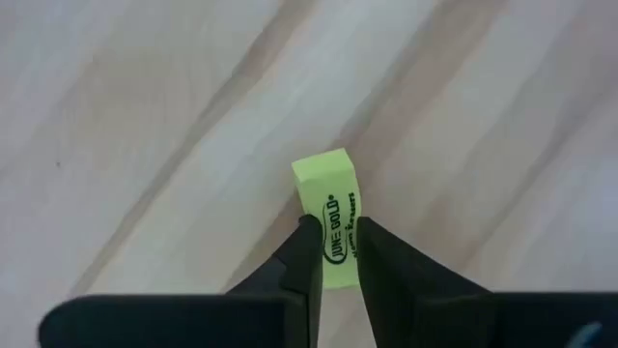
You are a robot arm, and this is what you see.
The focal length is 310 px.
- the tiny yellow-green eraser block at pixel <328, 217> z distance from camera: 103 mm
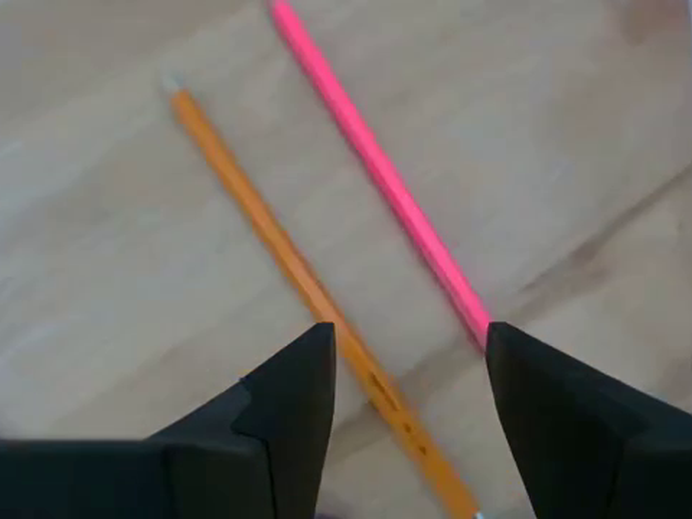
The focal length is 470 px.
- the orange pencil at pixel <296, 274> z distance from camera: 141 mm
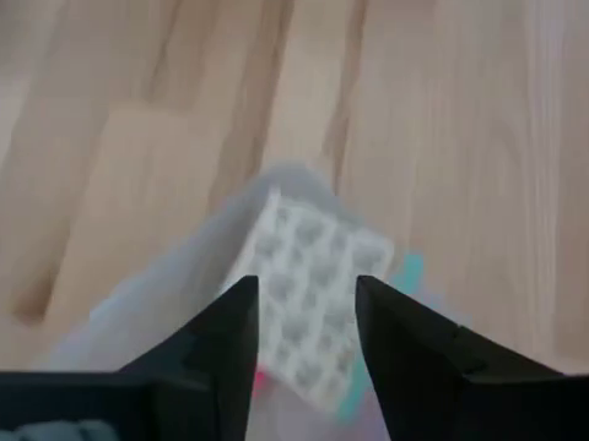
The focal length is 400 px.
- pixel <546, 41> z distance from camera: 280 mm
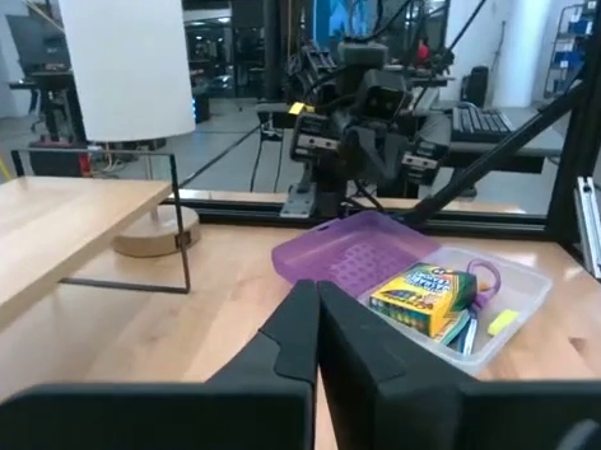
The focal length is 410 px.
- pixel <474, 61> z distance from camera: 4669 mm
